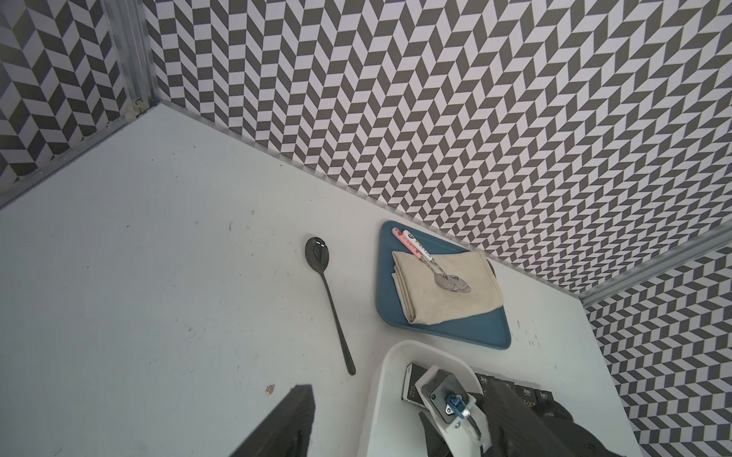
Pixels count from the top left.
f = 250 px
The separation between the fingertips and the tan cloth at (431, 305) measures 0.390 metres.
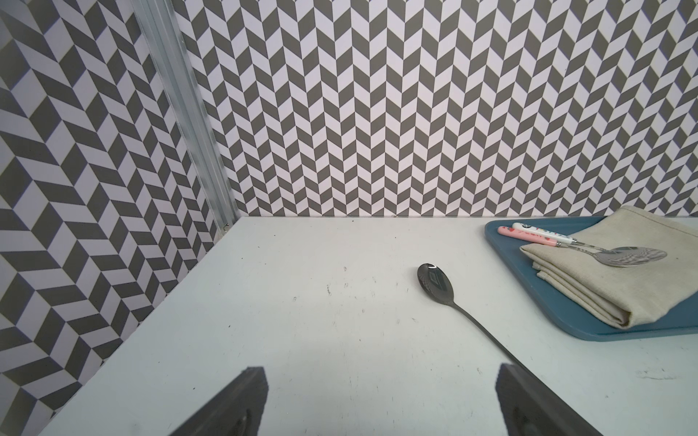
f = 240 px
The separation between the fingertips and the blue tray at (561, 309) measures 0.270 metres.
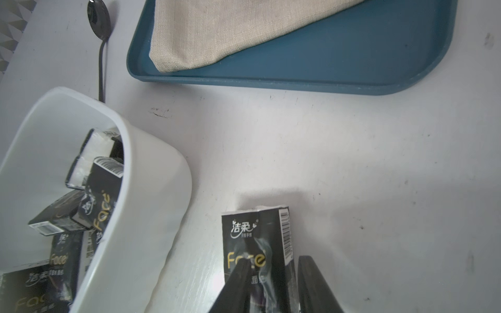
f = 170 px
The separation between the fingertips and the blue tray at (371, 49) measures 0.148 metres.
